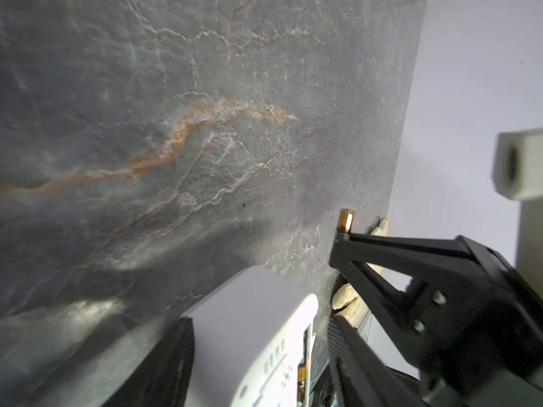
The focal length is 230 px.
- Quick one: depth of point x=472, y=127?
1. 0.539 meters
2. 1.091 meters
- 1.
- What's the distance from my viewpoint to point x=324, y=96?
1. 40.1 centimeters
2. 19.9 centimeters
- 2.
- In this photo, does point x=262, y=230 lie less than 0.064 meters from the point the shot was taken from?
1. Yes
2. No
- 2.
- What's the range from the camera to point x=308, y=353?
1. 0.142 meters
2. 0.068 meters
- 1.
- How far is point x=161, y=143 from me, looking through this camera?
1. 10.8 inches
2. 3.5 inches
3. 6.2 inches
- 2.
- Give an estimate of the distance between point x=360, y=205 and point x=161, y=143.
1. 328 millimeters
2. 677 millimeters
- 1.
